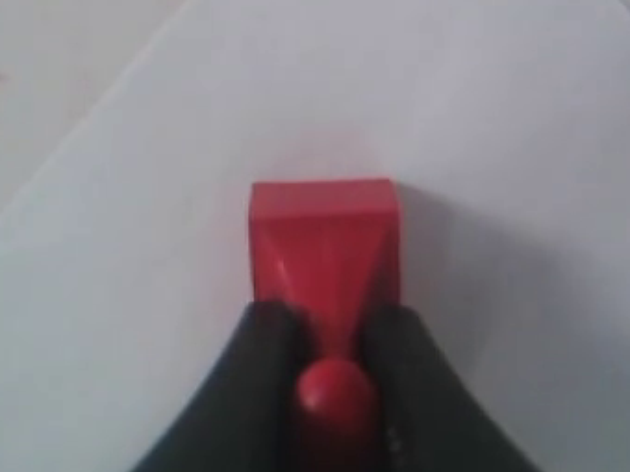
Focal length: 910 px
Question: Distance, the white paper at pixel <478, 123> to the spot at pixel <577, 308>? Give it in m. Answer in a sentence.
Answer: The distance from the white paper at pixel <478, 123> to the spot at pixel <577, 308> is 0.031 meters.

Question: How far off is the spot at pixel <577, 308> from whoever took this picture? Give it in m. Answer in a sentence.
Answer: In camera coordinates, the spot at pixel <577, 308> has a depth of 0.132 meters.

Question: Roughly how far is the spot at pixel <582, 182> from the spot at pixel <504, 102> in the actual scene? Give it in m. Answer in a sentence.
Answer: The spot at pixel <504, 102> lies at a distance from the spot at pixel <582, 182> of about 0.016 meters.

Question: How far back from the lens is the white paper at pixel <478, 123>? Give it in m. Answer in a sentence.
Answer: The white paper at pixel <478, 123> sits 0.122 meters from the camera.

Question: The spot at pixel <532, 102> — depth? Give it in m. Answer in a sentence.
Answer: The spot at pixel <532, 102> is at a depth of 0.121 meters.

